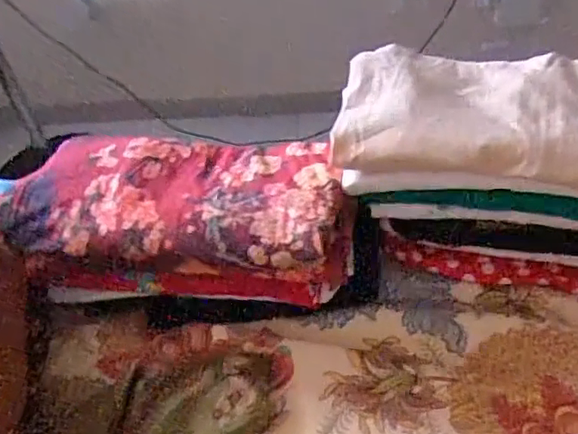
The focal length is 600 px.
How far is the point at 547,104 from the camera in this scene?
51.2cm

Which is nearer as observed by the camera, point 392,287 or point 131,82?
point 392,287

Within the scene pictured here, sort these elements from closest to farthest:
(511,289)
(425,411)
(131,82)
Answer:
(425,411), (511,289), (131,82)

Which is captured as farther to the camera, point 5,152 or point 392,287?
point 5,152

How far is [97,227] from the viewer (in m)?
0.546

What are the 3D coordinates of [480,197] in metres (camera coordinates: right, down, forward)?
(0.168, -0.017, 0.525)

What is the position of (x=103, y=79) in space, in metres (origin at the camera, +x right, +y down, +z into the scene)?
(-0.424, -0.316, 1.384)

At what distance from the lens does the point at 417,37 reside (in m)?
1.322

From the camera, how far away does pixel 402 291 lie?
0.593m

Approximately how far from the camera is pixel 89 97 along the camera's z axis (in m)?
1.445

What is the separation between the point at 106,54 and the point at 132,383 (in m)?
0.937

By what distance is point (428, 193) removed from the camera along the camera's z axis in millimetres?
534

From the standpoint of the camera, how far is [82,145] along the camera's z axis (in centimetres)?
63.9

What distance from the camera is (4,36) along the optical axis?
1.258 meters

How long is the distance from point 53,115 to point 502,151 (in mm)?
1271

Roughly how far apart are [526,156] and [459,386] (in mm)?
208

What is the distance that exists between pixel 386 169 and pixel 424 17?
0.860 metres

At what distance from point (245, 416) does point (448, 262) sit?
0.245 m

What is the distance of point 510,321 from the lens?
1.839ft

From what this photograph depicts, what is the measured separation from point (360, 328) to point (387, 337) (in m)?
0.028

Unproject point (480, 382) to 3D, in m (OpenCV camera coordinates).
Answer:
(0.171, 0.147, 0.532)

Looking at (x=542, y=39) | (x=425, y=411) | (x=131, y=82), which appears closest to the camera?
(x=425, y=411)

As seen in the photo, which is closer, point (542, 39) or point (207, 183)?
point (207, 183)
